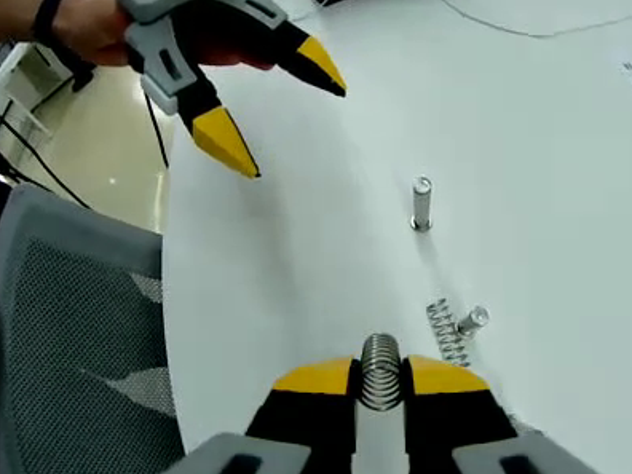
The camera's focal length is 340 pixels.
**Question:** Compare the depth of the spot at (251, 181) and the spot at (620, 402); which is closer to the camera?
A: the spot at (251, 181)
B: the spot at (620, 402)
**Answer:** B

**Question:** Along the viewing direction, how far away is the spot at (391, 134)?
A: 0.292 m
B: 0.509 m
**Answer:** A

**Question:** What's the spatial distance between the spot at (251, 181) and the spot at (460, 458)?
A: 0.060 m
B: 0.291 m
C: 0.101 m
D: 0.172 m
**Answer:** B

